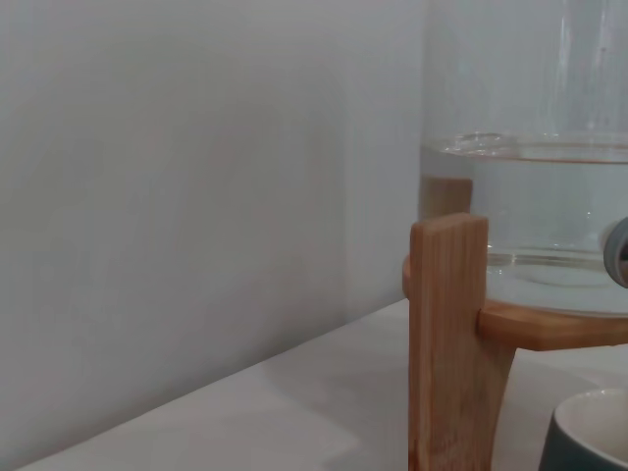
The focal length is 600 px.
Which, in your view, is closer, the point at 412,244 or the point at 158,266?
the point at 412,244

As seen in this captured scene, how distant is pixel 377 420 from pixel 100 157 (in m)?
0.219

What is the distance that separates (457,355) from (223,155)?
8.15 inches

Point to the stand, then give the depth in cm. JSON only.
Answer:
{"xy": [446, 343], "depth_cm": 24.6}

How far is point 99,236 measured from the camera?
0.340 metres

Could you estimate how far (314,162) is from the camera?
17.54 inches

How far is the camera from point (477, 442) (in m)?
0.270

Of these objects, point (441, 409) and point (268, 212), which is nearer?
point (441, 409)

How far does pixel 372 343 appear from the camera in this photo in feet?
1.498

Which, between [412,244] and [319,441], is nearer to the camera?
[412,244]

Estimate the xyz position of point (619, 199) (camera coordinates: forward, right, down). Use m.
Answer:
(0.229, 0.118, -0.015)

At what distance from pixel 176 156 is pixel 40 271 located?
10.1 centimetres

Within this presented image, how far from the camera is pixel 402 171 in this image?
0.524m

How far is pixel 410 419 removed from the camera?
0.257 m

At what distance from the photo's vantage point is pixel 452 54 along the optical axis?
0.288 m

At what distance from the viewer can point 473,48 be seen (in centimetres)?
28.3

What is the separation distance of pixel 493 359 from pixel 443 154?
0.307 ft

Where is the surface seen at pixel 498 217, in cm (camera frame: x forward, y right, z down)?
(25.5, 8.1, -0.9)
